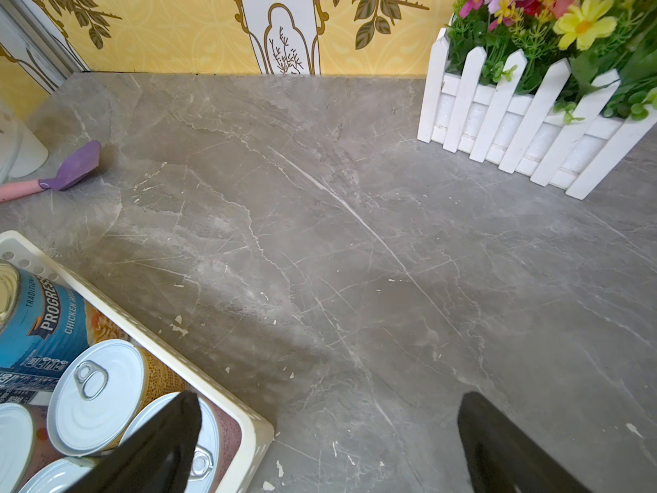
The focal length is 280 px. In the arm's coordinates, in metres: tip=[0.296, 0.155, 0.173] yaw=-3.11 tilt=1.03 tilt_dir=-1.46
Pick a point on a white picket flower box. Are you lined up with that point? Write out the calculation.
White picket flower box: at (506, 127)
Going straight down, the gripper lands at: (351, 423)
Gap right in the picture: about 0.186 m
Gap up in the picture: about 0.265 m
Picture right, in the arm's axes = (cos(yaw), sin(yaw)) = (cos(-3.11), sin(-3.11)) = (-1.000, -0.032)
Picture up, in the arm's axes = (-sin(yaw), cos(yaw)) = (0.032, -1.000)
Move = gap right * picture right + gap up * picture up = 0.186 * (-1.000, -0.032) + 0.265 * (0.032, -1.000) = (-0.178, -0.271) m
Target = tip + move = (0.296, 0.155) + (-0.178, -0.271) = (0.118, -0.116) m
Length of the move = sqrt((-0.178)^2 + (-0.271)^2) = 0.324 m
Lined up (within 0.02 m)? 0.324 >= 0.02, so no
